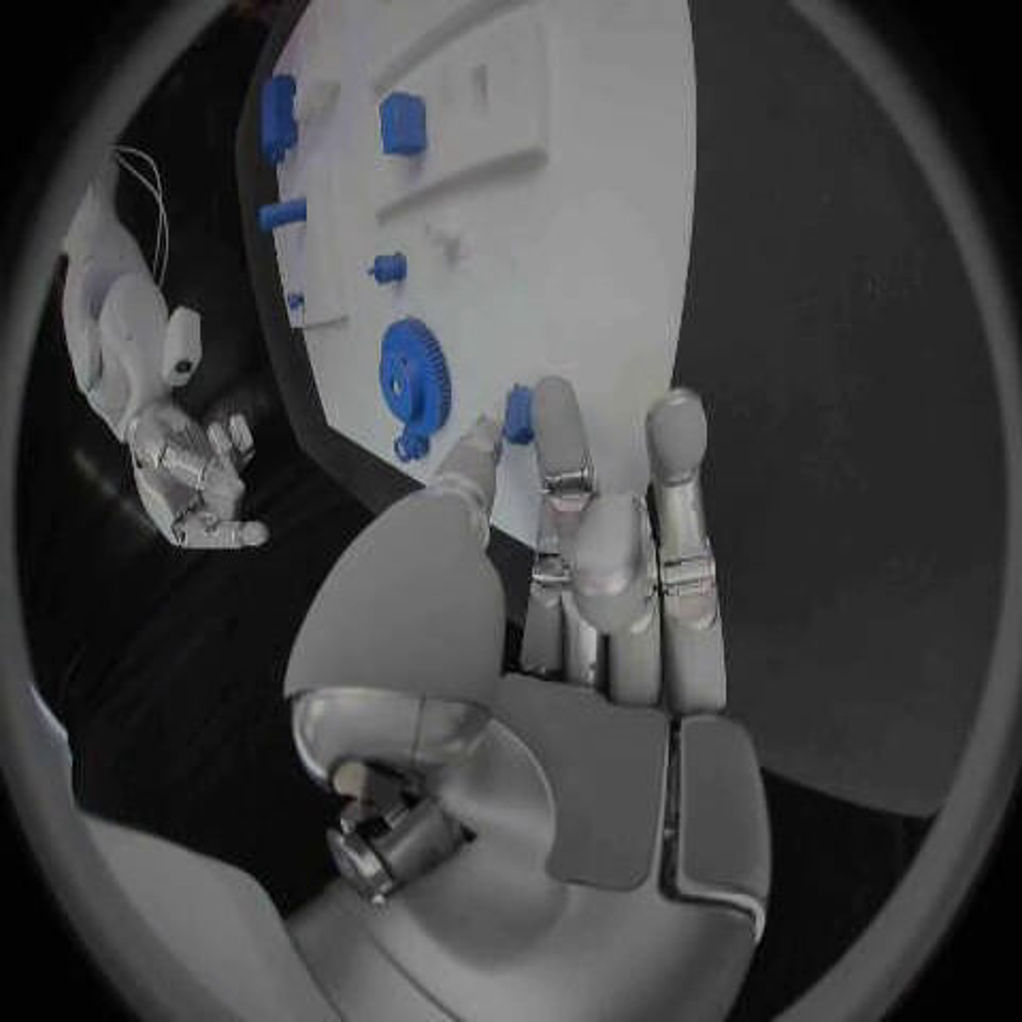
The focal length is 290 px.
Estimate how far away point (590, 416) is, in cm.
12.1
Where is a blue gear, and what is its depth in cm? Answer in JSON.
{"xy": [414, 367], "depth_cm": 14.8}
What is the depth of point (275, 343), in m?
0.38
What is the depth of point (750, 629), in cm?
11.6
